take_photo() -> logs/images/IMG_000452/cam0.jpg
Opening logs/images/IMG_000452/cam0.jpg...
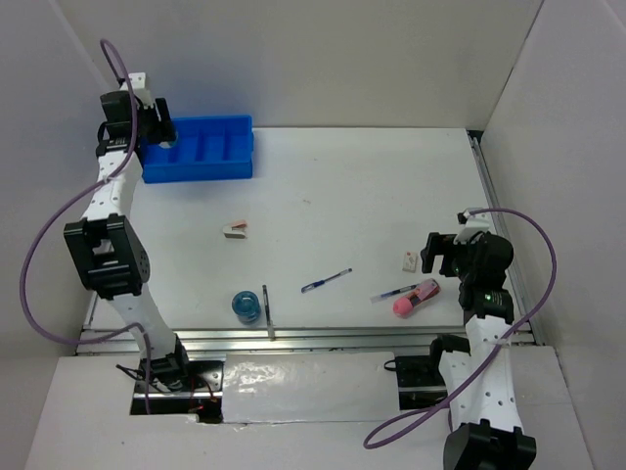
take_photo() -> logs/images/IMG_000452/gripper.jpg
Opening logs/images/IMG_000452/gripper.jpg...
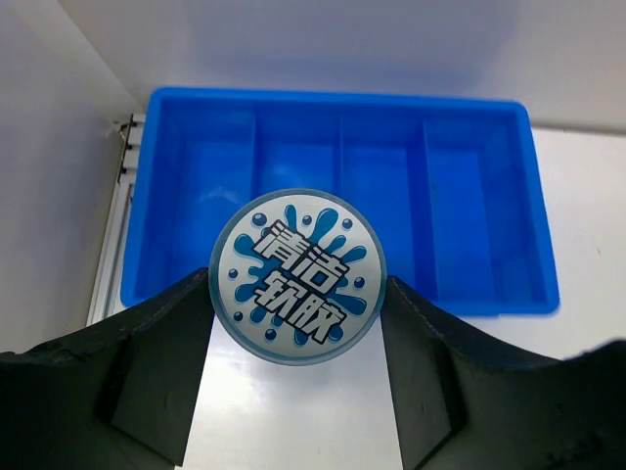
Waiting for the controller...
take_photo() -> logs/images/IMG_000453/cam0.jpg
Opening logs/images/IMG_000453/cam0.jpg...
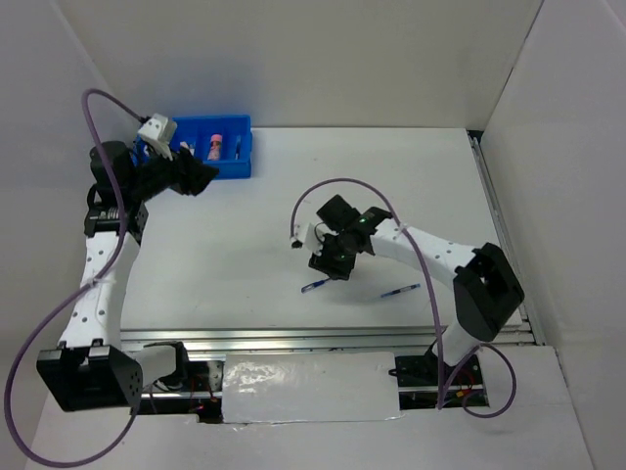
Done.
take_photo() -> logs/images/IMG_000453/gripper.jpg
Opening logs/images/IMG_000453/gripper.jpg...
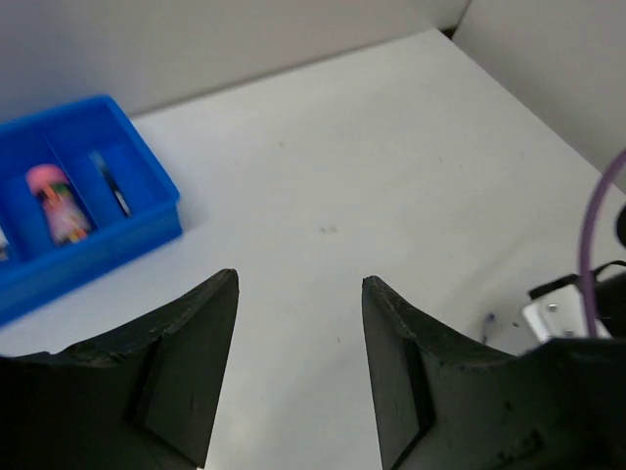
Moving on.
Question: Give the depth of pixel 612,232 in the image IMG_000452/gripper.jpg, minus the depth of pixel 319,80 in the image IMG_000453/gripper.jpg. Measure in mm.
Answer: -295 millimetres

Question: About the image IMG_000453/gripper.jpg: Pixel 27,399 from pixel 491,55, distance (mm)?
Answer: ~1028 millimetres

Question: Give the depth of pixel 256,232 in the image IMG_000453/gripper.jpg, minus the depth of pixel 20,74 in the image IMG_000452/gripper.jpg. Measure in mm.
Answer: 237 millimetres

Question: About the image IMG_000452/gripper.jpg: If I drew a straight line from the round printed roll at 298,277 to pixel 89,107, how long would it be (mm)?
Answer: ~367 millimetres

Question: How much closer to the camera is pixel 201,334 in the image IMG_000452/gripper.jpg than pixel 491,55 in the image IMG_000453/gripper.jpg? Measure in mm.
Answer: 737 millimetres

